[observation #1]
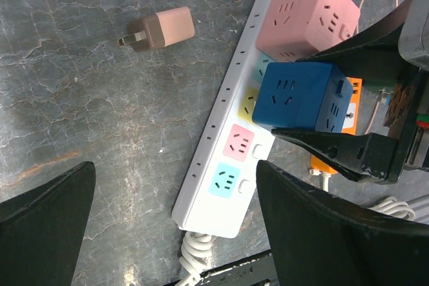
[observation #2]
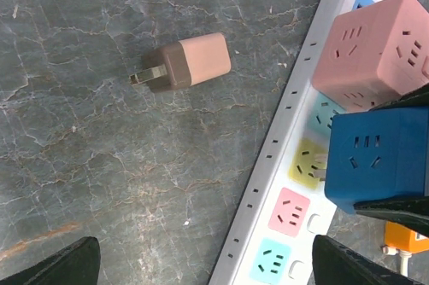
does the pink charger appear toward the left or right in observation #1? Right.
